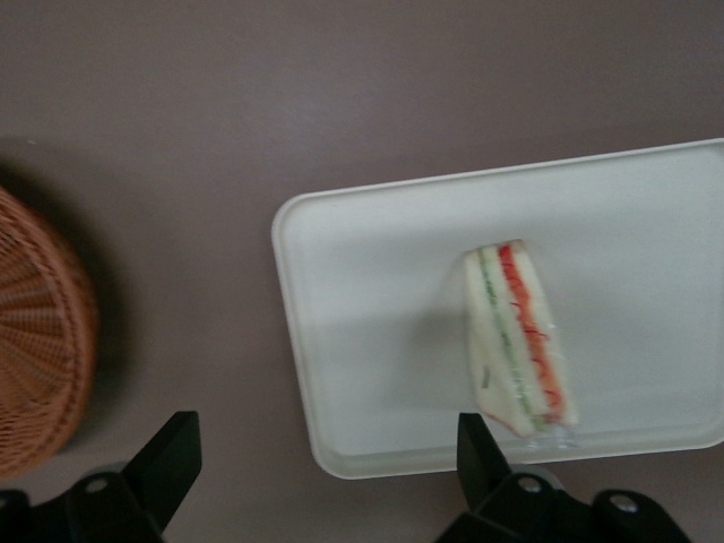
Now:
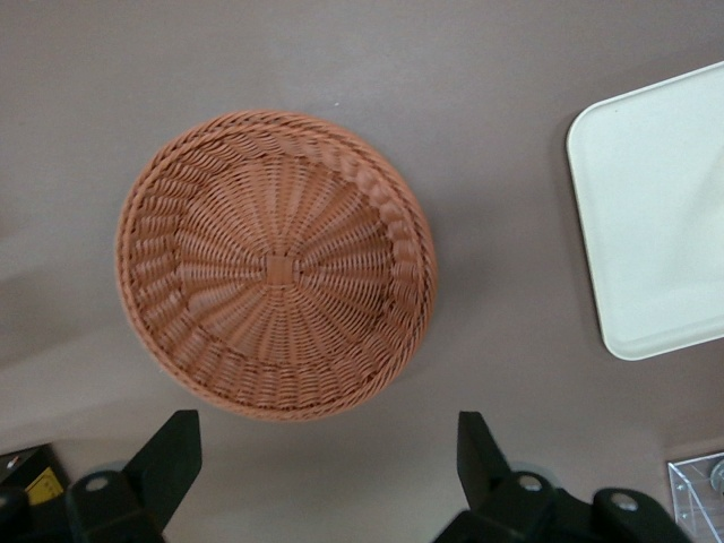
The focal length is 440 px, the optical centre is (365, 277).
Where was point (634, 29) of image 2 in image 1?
[355, 122]
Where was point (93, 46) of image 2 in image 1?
out of view
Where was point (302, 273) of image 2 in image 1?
out of view
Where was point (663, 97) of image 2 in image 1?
[386, 200]
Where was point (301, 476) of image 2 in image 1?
out of view
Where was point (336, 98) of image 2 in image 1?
[29, 135]
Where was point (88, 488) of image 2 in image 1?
on the gripper
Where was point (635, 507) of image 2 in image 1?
on the gripper
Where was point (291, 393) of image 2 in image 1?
out of view
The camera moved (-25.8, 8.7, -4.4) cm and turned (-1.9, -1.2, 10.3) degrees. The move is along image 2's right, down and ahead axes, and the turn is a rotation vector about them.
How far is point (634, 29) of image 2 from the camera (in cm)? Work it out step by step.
Same point in image 1: (355, 122)
Lens distortion: small
Corrected for the turn = (355, 122) rotated by (1.9, 1.2, -10.3) degrees = (335, 109)
Parallax in x = 335 − 634 = -299 px
Pixels from centre = 335 − 365 = -30 px
Depth = (focal length × move right − pixels from centre × move ahead) ÷ parallax = (440 × (-25.8) − (-30) × (-4.4)) ÷ (-299) = (-11352 − 132) ÷ (-299) = -11484 ÷ (-299) = 38.4 cm
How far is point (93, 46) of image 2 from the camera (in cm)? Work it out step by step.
Same point in image 1: out of view, so can't triangulate
Depth by eye ≈ 39.5 cm
